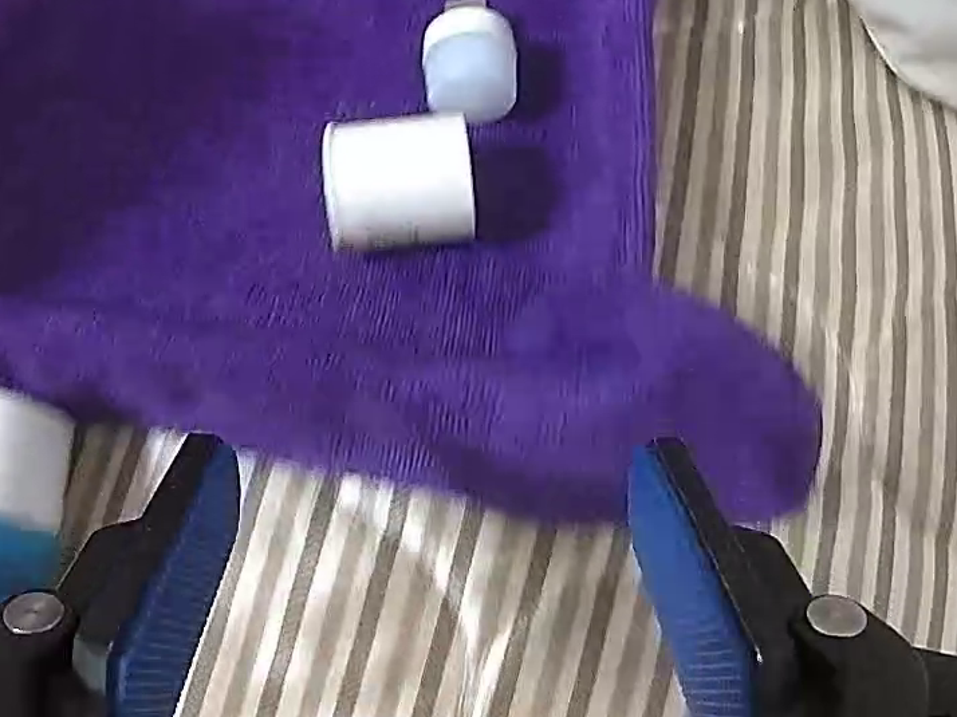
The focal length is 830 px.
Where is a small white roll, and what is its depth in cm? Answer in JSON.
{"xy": [392, 180], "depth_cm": 17.4}
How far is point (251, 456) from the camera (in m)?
0.177
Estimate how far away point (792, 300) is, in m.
0.188
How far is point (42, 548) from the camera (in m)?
0.149
